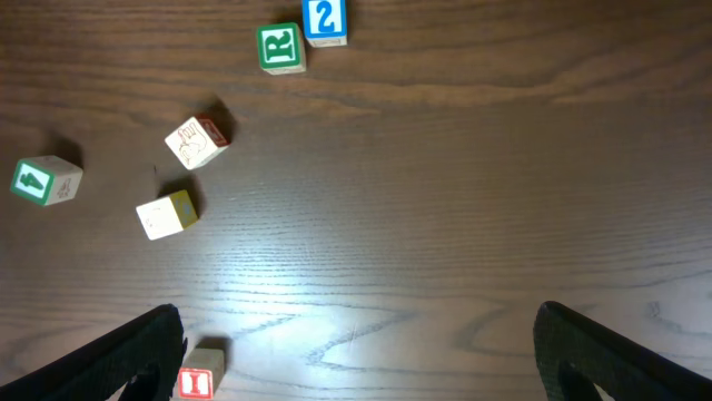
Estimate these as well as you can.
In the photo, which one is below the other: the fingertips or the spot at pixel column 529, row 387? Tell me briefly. The spot at pixel column 529, row 387 appears below the fingertips in the photo.
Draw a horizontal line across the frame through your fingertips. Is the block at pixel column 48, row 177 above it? Yes.
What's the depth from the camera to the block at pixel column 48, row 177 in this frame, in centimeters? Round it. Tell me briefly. Roughly 28 centimetres.
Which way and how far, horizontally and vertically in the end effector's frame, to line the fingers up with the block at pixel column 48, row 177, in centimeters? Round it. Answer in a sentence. Go 24 centimetres left and 3 centimetres down.
